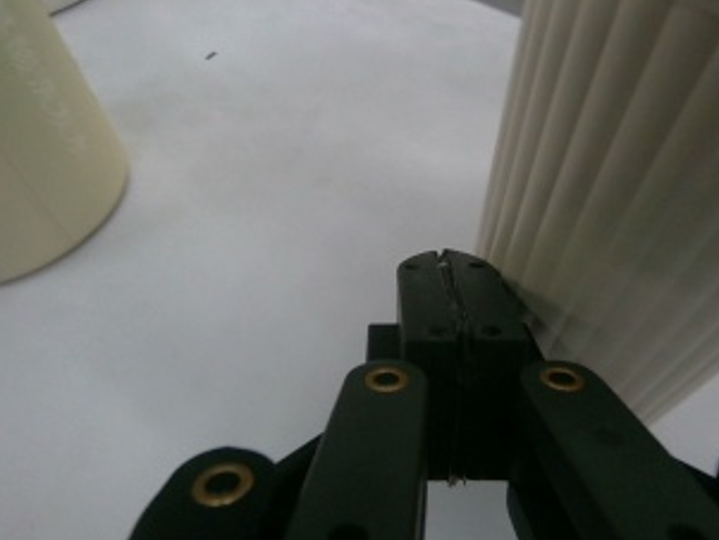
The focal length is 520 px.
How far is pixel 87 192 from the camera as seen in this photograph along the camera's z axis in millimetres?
170

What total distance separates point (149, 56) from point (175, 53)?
0.039ft

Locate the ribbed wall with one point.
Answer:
(705, 180)

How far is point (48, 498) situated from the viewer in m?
0.13

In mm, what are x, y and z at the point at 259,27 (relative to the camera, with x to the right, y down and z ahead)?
(-47, -115, 247)

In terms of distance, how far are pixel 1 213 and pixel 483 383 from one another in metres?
0.14

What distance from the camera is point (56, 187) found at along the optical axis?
160 millimetres

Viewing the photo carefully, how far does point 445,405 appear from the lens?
0.08m

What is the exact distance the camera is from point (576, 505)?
5.4cm

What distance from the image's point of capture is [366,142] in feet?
0.65

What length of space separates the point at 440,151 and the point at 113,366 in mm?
130

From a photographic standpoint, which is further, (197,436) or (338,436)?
(197,436)

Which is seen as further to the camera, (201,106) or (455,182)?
(201,106)

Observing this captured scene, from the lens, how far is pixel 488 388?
0.255 feet

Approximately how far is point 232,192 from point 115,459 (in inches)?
3.69

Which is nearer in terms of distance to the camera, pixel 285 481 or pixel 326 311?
pixel 285 481

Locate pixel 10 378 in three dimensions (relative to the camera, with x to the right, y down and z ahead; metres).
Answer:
(-0.098, 0.031, 0.153)

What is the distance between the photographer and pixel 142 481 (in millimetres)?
134
